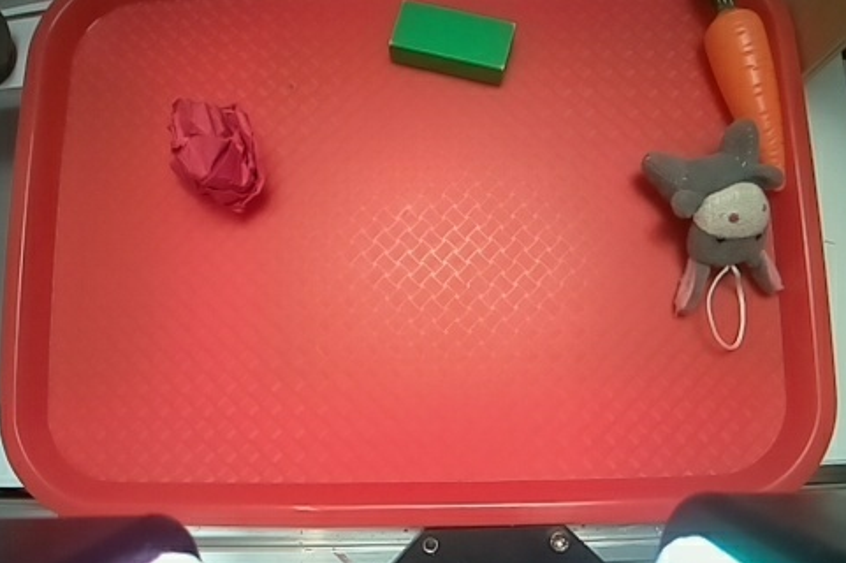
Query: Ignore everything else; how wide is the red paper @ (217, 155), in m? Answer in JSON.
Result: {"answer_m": 0.042}
